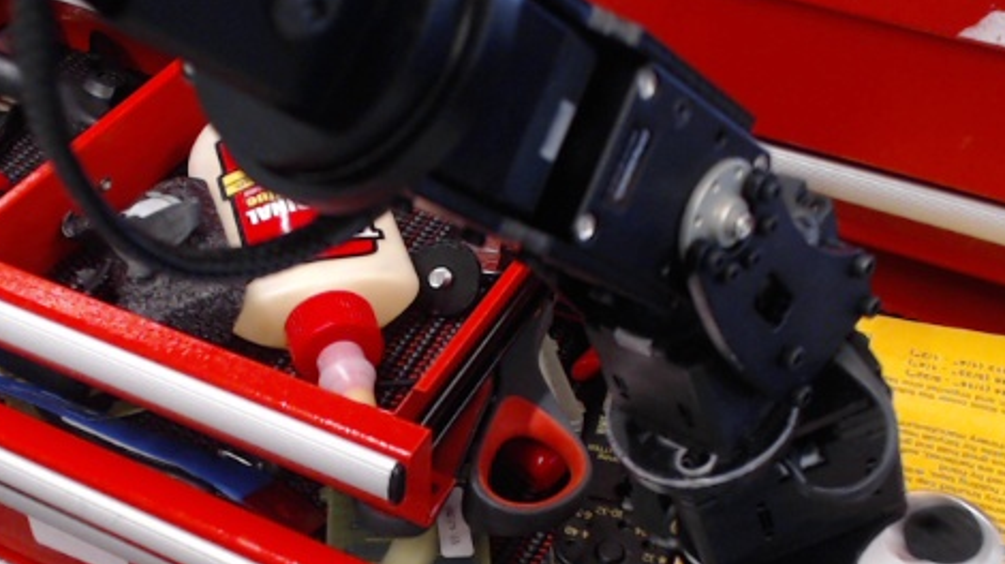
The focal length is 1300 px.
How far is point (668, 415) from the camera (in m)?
0.25
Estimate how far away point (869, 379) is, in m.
0.26
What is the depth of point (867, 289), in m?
0.25
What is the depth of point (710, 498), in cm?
26.8
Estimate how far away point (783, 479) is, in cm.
26.9
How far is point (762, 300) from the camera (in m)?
0.22
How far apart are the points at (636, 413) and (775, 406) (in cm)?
2.7
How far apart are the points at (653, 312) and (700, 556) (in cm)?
7.7
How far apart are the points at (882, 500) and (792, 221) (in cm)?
9.3
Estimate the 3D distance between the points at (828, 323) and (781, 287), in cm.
2.0
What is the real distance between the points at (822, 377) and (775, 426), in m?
0.01
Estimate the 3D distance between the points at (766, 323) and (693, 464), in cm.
4.3
